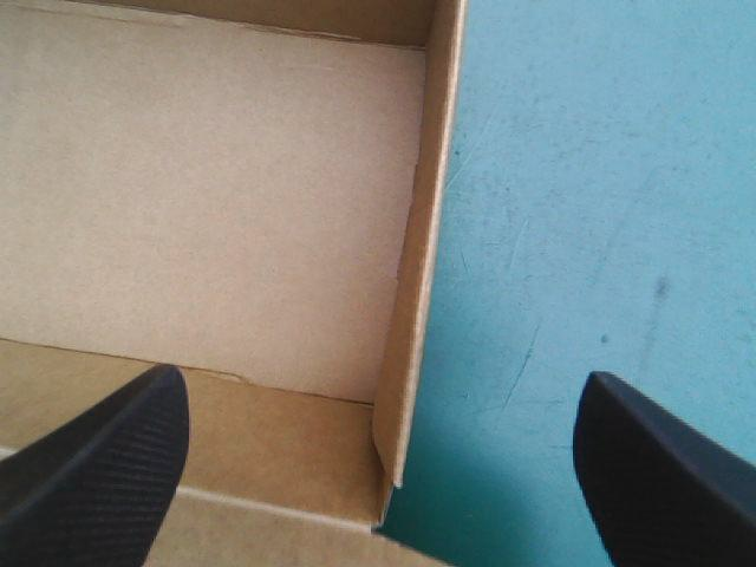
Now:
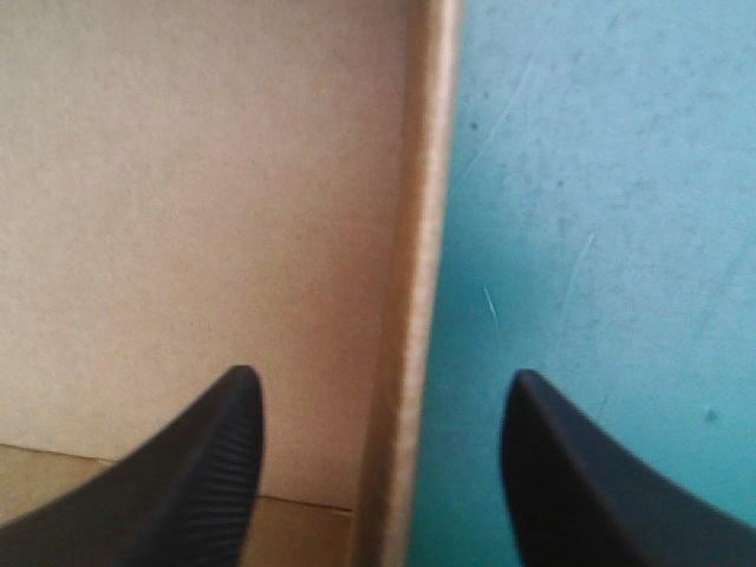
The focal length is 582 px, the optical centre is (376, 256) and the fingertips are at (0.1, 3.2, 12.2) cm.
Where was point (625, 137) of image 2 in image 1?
[544, 163]
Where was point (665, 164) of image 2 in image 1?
[567, 180]
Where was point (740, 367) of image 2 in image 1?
[619, 306]
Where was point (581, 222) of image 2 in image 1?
[520, 213]
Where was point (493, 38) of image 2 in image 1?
[469, 104]
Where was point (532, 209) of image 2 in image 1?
[491, 204]
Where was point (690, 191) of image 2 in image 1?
[582, 196]
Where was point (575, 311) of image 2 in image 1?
[518, 269]
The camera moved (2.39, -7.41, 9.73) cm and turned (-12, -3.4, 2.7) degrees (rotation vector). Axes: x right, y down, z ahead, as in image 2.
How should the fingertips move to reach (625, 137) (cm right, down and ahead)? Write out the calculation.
Match in image 1: (544, 163)
Lens distortion: small
Without the rotation = (544, 163) rotated by (12, 3.4, -2.7) degrees = (586, 19)
Disparity in y = 19 - 137 = -118 px
Pixels from centre = 19 - 256 = -237 px
Depth = (focal length * move down - pixels from centre * move ahead) / disparity = (582 * (-7.41) - (-237) * 9.73) / (-118) = (-4312.62 - (-2306.01)) / (-118) = -2006.61 / (-118) = 17.0 cm
Right of the camera = (x - centre x) * depth / focal length = (625 - 376) * 17.0 / 582 = 7.3 cm
Down from the camera = (y - centre y) * depth / focal length = (137 - 256) * 17.0 / 582 = -3.5 cm
From the fingertips = (right, down, depth) - fingertips = (7.3, -3.5, 17.0) - (0.1, 3.2, 12.2) = (7.2, -6.7, 4.8) cm
Between the fingers? no
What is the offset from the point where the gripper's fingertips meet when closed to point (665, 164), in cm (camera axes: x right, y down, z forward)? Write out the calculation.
Match in image 1: (567, 180)
Lens distortion: small
Without the rotation = (567, 180) rotated by (12, 3.4, -2.7) degrees = (611, 37)
Disparity in y = 37 - 164 = -127 px
Pixels from centre = 37 - 256 = -219 px
Depth = (focal length * move down - pixels from centre * move ahead) / disparity = (582 * (-7.41) - (-219) * 9.73) / (-127) = (-4312.62 - (-2130.87)) / (-127) = -2181.75 / (-127) = 17.2 cm
Right of the camera = (x - centre x) * depth / focal length = (665 - 376) * 17.2 / 582 = 8.5 cm
Down from the camera = (y - centre y) * depth / focal length = (164 - 256) * 17.2 / 582 = -2.7 cm
From the fingertips = (right, down, depth) - fingertips = (8.5, -2.7, 17.2) - (0.1, 3.2, 12.2) = (8.4, -5.9, 5.0) cm
Between the fingers? no
